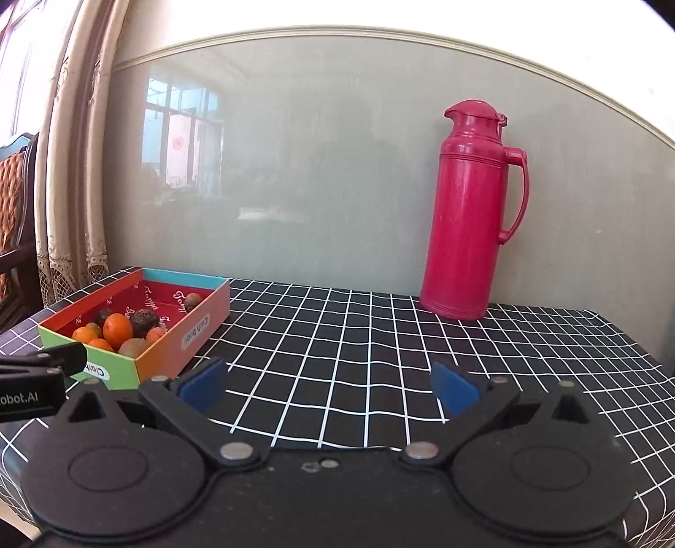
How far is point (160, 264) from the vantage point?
0.68 meters

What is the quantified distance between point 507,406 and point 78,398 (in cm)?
11.8

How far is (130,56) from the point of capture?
0.53m

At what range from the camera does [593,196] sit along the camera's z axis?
0.52 meters

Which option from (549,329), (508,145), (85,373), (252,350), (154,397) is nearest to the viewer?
(154,397)

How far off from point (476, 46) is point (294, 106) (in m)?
0.42

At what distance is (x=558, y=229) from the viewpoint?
555 millimetres

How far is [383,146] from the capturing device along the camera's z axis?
0.56 meters

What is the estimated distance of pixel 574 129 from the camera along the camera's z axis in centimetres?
47.9

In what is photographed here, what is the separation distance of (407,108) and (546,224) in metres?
0.39

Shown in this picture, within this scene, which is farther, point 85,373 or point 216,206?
point 216,206

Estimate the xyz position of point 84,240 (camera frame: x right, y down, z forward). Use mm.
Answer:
(-622, -115, 604)

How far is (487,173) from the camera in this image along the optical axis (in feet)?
1.45

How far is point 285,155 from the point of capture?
0.58 metres

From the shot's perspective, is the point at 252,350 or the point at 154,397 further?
the point at 252,350

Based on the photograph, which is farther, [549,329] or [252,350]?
[549,329]

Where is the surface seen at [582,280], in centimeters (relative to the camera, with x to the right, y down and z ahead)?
(60.6, -1.4, 57.6)

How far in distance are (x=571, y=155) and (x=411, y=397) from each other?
0.64 meters

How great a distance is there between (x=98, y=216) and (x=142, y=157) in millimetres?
183

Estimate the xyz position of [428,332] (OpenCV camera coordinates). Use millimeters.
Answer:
(151, 71, 465)

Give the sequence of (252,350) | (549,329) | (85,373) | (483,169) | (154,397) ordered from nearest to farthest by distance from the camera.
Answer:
(154,397) < (85,373) < (252,350) < (483,169) < (549,329)

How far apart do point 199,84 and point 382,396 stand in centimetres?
70.5

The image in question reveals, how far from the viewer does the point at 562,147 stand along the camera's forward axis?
0.50 meters
